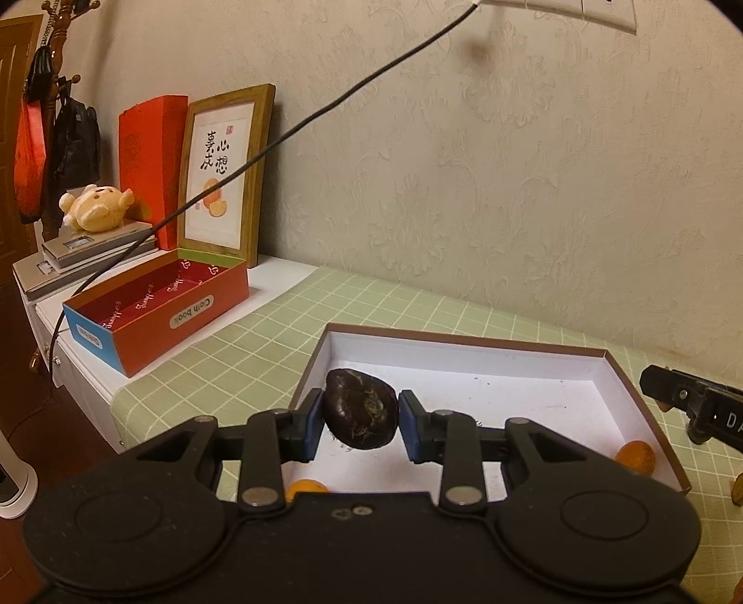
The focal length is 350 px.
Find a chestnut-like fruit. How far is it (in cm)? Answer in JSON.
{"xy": [361, 409], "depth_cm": 13.4}
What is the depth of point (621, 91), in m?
0.301
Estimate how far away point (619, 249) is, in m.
0.399
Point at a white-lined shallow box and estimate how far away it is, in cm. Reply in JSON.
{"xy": [465, 367], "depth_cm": 35.7}
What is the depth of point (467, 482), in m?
0.065
